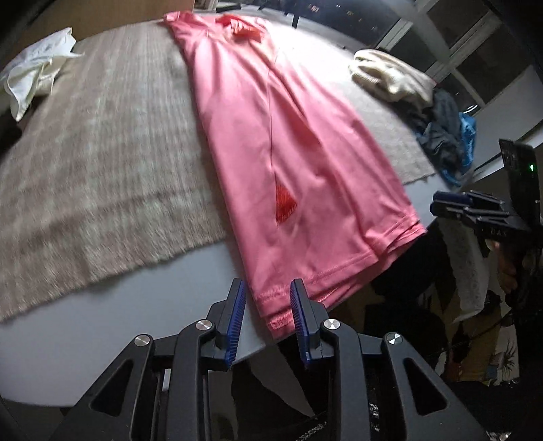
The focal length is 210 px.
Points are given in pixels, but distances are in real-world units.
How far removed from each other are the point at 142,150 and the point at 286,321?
7.01 inches

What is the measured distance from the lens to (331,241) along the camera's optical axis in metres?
0.172

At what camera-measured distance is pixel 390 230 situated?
0.200 metres

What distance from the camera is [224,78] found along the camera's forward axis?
0.189m

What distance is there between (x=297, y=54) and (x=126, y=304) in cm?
47.3

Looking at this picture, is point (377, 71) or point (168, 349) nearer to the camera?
point (168, 349)

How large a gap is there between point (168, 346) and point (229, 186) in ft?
0.381

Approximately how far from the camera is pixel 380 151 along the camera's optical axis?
24.6 centimetres

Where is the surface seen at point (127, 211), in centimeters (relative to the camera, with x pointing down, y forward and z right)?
(-1.3, 12.9, -10.4)

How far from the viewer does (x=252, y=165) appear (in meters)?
0.165

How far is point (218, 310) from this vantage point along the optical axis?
8.6 cm

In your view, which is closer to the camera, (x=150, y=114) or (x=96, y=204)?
(x=96, y=204)

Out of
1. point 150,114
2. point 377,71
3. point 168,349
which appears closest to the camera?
point 168,349

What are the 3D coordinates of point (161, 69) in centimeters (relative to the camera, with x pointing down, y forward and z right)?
(-20.9, 18.6, -13.9)

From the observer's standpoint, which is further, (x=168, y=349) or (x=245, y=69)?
(x=245, y=69)

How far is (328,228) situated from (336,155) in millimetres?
89

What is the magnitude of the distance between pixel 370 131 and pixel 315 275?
9.83 inches

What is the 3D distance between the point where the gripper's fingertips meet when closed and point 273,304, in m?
0.017

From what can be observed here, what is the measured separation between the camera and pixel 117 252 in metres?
0.118

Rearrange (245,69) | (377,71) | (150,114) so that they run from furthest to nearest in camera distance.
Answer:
(377,71)
(245,69)
(150,114)

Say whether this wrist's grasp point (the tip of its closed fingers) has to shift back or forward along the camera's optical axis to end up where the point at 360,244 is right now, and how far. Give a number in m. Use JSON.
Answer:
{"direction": "forward", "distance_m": 0.049}

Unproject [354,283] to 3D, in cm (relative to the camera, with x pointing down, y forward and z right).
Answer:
(4.7, 16.9, 7.6)

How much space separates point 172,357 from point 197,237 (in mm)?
93

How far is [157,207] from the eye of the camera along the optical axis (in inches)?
5.46

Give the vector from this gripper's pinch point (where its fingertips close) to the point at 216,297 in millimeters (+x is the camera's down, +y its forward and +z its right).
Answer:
(12, 3, -35)

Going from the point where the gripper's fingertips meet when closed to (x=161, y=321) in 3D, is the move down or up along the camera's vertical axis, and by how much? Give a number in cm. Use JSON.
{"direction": "down", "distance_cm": 2.6}

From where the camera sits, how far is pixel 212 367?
6.3 centimetres
